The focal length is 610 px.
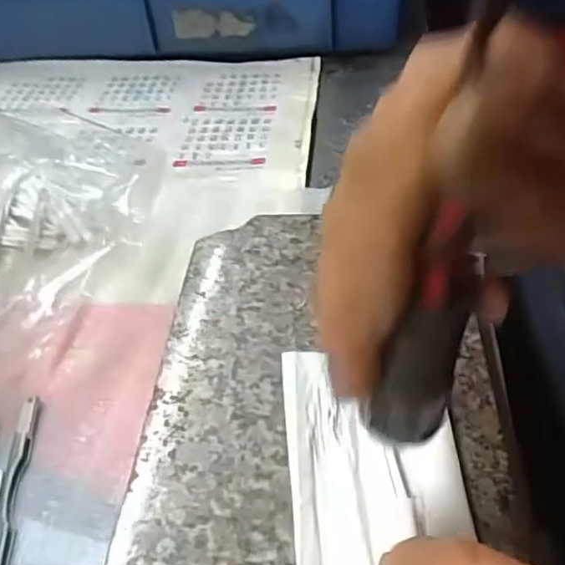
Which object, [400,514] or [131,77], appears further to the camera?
[131,77]

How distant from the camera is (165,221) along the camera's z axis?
0.362 m

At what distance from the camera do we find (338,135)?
42.2 cm

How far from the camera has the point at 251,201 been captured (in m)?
0.372

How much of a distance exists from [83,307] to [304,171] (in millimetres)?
161

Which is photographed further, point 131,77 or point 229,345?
point 131,77

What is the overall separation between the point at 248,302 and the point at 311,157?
0.161 m

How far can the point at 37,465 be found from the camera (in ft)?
0.835

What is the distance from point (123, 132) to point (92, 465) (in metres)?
0.271

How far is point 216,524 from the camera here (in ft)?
0.657

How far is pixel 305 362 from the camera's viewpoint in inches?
9.07

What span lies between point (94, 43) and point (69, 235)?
24.4 centimetres

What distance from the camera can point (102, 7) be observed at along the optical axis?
492mm

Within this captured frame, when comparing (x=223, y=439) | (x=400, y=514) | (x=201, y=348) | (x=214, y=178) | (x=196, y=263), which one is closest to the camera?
(x=400, y=514)

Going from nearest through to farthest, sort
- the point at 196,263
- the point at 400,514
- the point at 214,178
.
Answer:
the point at 400,514 < the point at 196,263 < the point at 214,178

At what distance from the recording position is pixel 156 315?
307 millimetres

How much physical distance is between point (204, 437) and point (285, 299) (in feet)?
0.244

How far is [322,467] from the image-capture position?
20.9 cm

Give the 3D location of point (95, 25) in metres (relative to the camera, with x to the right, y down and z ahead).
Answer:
(-0.153, -0.211, 0.505)

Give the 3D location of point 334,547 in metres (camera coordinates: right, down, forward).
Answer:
(0.017, 0.085, 0.193)

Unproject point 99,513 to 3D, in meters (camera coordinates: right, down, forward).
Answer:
(-0.070, 0.089, 0.236)

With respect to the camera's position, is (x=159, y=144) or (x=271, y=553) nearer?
(x=271, y=553)

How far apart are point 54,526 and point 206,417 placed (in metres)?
0.072
